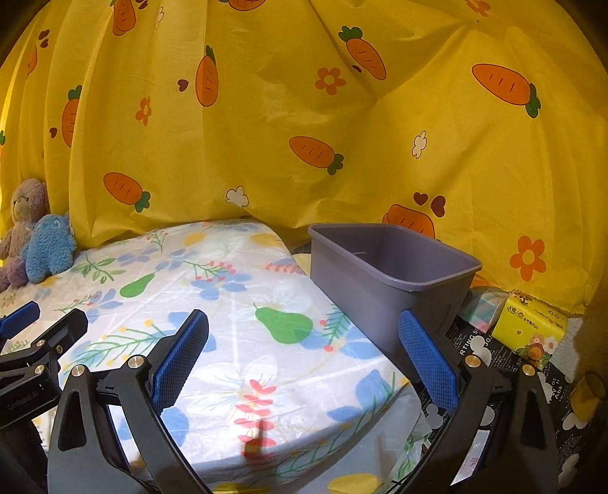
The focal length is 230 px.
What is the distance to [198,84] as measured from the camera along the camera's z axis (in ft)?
1.289

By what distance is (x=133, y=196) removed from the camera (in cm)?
53.6

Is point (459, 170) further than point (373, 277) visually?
Yes

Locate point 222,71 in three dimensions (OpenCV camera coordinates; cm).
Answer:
(-20.3, -45.1, 44.4)

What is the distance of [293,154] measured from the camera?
62.5 centimetres

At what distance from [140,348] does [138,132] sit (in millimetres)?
561

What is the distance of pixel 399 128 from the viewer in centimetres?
52.1

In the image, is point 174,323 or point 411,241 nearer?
point 174,323

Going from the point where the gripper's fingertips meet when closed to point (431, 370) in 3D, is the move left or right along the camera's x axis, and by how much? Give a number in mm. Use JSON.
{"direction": "right", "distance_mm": 49}

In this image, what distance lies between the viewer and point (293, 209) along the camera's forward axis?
26.47 inches

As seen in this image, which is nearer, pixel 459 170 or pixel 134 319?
pixel 134 319

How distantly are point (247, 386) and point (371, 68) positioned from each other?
0.699 meters

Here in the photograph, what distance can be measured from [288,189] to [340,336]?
1.574 feet

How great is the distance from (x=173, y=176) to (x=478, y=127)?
0.709 m

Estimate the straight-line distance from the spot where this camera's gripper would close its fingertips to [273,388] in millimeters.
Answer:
127

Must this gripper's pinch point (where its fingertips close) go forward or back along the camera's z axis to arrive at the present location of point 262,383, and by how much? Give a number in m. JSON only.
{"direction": "forward", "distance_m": 0.077}

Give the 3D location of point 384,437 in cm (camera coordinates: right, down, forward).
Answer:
(9.5, 21.8, 19.4)

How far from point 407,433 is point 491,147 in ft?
1.642

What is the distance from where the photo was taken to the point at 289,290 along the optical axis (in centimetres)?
36.2

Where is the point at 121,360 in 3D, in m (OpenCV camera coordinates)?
(-0.222, 0.137, 0.200)

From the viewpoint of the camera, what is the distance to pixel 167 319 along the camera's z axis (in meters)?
0.285

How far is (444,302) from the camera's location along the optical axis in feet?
0.881

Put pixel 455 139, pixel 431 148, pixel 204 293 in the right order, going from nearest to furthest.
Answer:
pixel 204 293, pixel 455 139, pixel 431 148

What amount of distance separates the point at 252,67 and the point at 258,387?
71.8 centimetres

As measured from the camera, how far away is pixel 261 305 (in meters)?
0.327

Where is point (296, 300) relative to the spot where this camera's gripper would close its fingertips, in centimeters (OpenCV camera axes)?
(-0.9, 3.8, 21.0)

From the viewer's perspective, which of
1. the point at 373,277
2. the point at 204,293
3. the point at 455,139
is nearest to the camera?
the point at 373,277
